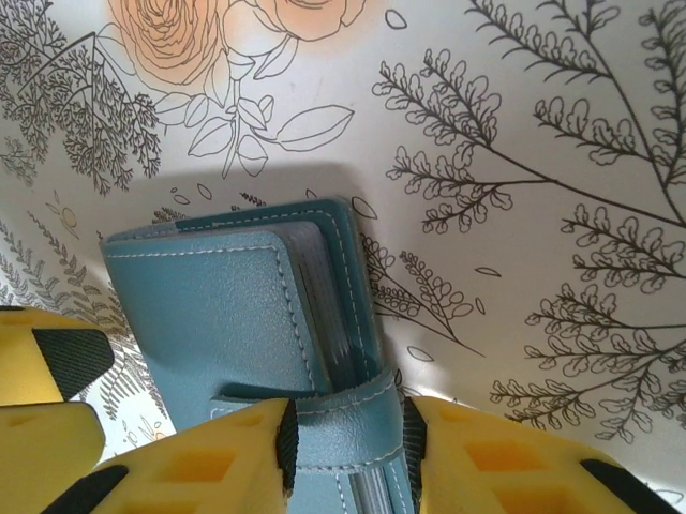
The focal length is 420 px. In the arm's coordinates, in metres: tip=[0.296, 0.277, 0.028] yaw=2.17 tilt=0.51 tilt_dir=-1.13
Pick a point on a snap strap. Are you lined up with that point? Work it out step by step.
Snap strap: at (343, 428)
Spot straight below the gripper: (351, 416)
Gap right in the picture ≈ -0.001 m
Gap up in the picture ≈ -0.004 m
Picture right, in the arm's axes = (cos(yaw), sin(yaw)) = (cos(2.17), sin(2.17)) = (-0.564, 0.826)
Picture up, in the arm's axes = (-sin(yaw), cos(yaw)) = (-0.826, -0.564)
Move = gap right × picture right + gap up × picture up = -0.001 × (-0.564, 0.826) + (-0.004) × (-0.826, -0.564) = (0.004, 0.001) m
New position = tip + move = (0.296, 0.277) + (0.004, 0.001) = (0.300, 0.278) m
Length of the move = √(0.004² + 0.001²) = 0.004 m
Lined up (within 0.02 m)? 0.004 < 0.02, so yes
